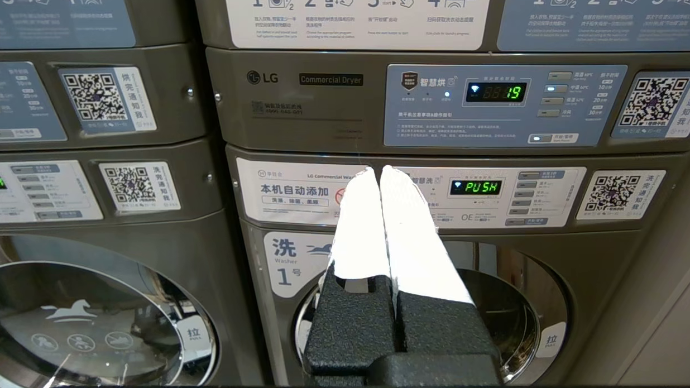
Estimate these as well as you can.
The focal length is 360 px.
Question: What's the range from the camera to point (574, 270)?
Answer: Approx. 24.4 inches

Question: Please determine whether point (608, 199) is closer to the camera than point (548, 14). Yes or no?
Answer: No

Question: What distance is there between point (608, 199) and point (356, 129)?
Answer: Approx. 15.6 inches

Question: Less than 9 inches between the lens and point (603, 192)? Yes or no?
Answer: No

